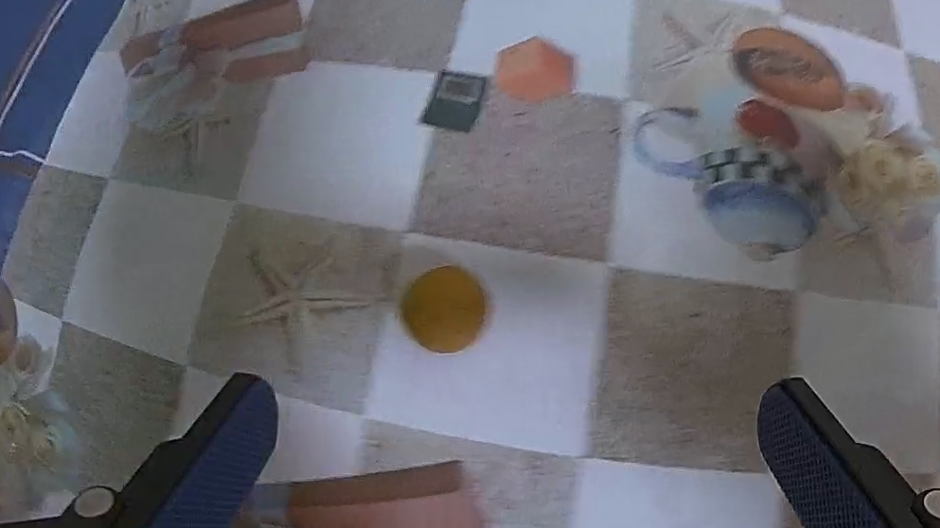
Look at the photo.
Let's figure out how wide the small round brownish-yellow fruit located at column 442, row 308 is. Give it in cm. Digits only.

2.4

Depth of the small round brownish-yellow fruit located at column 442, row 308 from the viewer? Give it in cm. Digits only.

15.8

